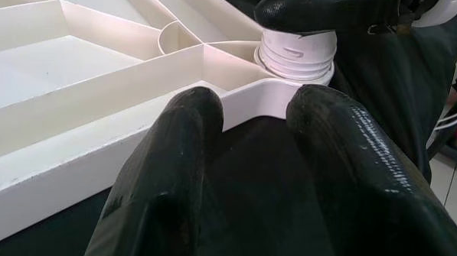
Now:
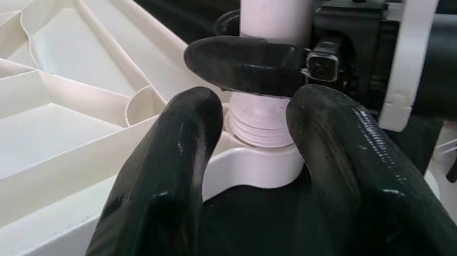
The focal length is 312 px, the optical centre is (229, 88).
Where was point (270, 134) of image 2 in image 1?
[301, 66]
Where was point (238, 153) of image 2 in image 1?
[268, 83]
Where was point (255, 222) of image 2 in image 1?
[281, 147]
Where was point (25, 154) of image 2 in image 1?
[52, 80]
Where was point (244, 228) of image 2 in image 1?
[272, 151]
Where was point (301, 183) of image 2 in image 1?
hidden
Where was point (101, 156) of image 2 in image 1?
[135, 80]
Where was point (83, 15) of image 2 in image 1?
out of view
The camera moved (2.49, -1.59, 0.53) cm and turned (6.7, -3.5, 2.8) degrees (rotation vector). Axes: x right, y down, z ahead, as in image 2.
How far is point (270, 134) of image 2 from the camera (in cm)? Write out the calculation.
In image 1: (301, 66)
Lens distortion: small
Corrected for the turn = (301, 66) rotated by (-6.7, 3.5, -2.8) degrees = (321, 98)
Disparity in x = 321 − 270 = 51 px
Pixels from centre = 321 − 229 = 92 px
Depth = (focal length × move right − pixels from centre × move ahead) ÷ disparity = (312 × 2.49 − 92 × 0.53) ÷ 51 = (776.88 − 48.76) ÷ 51 = 728.12 ÷ 51 = 14.3 cm
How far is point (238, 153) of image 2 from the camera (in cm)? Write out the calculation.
In image 1: (268, 83)
Lens distortion: small
Corrected for the turn = (268, 83) rotated by (-6.7, 3.5, -2.8) degrees = (288, 117)
Disparity in x = 288 − 238 = 50 px
Pixels from centre = 288 − 229 = 59 px
Depth = (focal length × move right − pixels from centre × move ahead) ÷ disparity = (312 × 2.49 − 59 × 0.53) ÷ 50 = (776.88 − 31.27) ÷ 50 = 745.61 ÷ 50 = 14.9 cm
